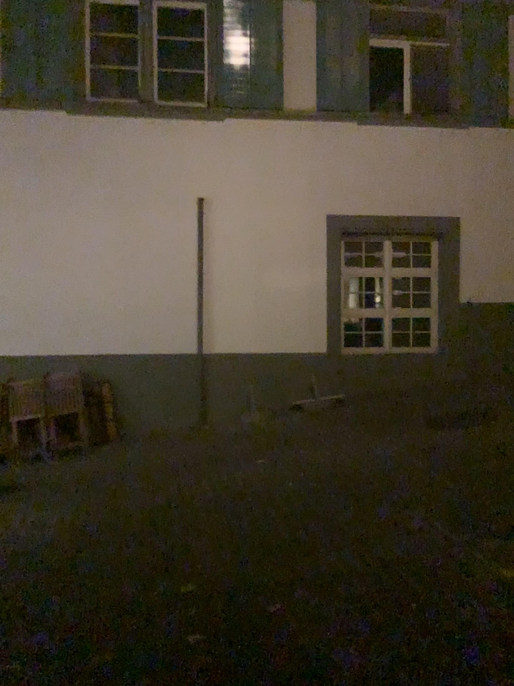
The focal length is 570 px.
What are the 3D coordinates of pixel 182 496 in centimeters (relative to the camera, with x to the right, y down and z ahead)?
(-61, 133, 476)

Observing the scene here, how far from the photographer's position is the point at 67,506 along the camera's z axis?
4.78m

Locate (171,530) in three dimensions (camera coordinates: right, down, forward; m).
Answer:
(-0.60, 1.39, 4.10)

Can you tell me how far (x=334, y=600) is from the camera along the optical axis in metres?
2.94

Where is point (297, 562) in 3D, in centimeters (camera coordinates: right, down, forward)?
(25, 135, 341)

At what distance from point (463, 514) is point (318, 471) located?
136cm

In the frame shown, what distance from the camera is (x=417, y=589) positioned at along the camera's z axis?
116 inches

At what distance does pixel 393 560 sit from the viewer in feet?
10.8

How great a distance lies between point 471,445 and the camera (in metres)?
4.99

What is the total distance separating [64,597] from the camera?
327 cm

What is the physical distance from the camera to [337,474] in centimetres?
476

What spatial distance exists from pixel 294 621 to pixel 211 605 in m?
0.48

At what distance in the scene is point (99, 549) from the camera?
3.92 m

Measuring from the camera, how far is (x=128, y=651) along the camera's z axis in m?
2.70
